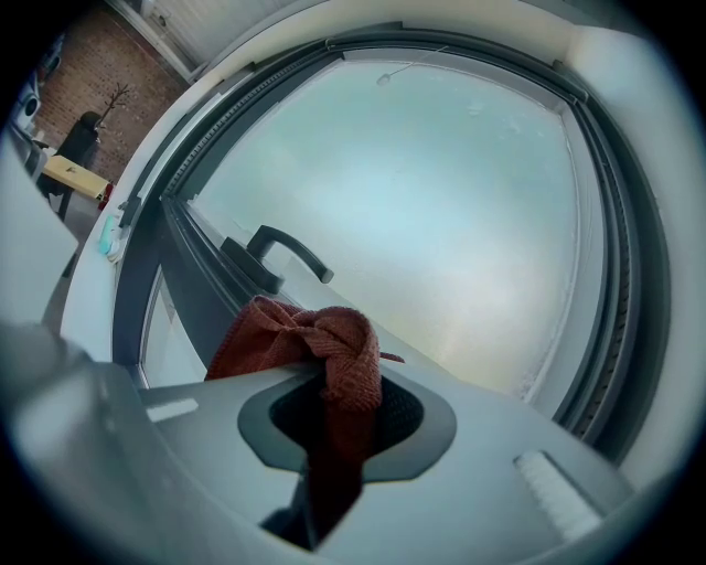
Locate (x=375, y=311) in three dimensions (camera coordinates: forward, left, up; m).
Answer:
(0.173, -0.024, -0.037)

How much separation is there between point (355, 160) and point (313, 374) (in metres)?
0.267

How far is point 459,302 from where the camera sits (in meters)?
0.156

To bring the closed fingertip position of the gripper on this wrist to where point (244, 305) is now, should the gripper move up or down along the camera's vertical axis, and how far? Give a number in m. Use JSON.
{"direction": "up", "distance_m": 0.026}

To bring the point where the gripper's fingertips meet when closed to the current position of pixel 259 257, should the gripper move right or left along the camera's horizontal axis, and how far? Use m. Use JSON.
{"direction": "left", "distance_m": 0.105}

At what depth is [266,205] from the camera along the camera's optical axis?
0.243 meters

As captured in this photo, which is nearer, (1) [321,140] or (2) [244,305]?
(2) [244,305]

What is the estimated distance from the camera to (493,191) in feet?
0.548

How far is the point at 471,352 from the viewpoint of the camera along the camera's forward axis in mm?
143

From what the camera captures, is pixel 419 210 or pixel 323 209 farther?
pixel 323 209

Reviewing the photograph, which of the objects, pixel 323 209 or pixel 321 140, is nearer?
pixel 323 209

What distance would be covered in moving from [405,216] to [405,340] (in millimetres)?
139

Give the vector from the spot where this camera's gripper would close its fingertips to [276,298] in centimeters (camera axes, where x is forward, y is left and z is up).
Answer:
(6.3, 7.5, 2.9)

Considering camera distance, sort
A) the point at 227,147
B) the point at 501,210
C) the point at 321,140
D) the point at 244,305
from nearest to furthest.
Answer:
the point at 244,305 → the point at 501,210 → the point at 321,140 → the point at 227,147

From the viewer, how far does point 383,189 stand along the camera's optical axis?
0.200 meters

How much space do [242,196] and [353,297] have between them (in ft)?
0.951

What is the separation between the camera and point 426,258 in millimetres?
172

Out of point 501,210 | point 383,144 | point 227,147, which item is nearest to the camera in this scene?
point 501,210

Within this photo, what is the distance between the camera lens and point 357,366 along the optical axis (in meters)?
0.068

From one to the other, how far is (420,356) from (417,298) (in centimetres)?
6.1

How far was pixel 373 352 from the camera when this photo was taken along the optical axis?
0.070 m

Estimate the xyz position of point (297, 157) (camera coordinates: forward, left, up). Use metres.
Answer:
(0.255, 0.099, 0.214)

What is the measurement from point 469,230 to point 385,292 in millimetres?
123

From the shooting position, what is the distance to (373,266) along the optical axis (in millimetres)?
183

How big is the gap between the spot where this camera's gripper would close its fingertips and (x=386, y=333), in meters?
0.073

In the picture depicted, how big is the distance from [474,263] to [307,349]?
0.184 m

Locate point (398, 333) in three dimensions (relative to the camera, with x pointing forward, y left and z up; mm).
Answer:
(163, -48, -59)
